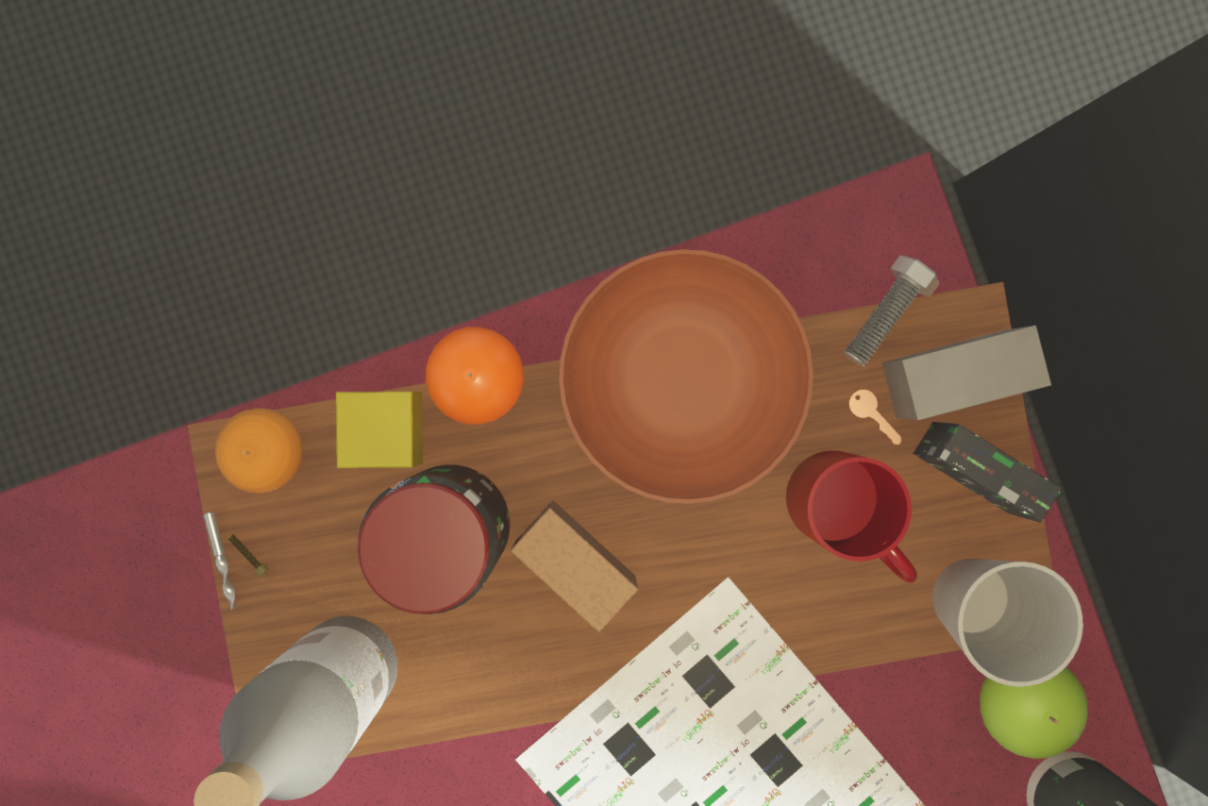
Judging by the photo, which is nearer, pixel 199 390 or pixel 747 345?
pixel 747 345

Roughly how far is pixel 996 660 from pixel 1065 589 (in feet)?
0.25

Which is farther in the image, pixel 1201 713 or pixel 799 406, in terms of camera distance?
pixel 1201 713

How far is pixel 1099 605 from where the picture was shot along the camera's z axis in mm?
1561

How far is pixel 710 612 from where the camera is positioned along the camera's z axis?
2.996 feet

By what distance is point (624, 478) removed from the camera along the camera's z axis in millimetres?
877

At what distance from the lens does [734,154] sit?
155.3 centimetres

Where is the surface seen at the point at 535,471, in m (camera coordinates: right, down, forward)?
(-0.051, 0.051, 0.912)

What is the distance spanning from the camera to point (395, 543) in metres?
0.76

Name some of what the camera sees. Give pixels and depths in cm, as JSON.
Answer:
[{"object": "cube", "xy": [379, 429], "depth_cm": 85.7}, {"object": "block", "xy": [966, 373], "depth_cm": 85.1}]

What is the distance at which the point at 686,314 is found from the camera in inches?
35.70

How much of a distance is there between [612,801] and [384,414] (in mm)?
337

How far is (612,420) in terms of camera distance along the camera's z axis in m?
0.90

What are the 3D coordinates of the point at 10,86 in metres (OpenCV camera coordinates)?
(-0.753, -0.402, 1.546)

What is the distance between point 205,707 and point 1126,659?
3.828 feet

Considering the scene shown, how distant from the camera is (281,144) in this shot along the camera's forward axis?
1549 mm

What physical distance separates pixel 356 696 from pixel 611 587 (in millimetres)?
188

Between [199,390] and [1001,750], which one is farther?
[199,390]
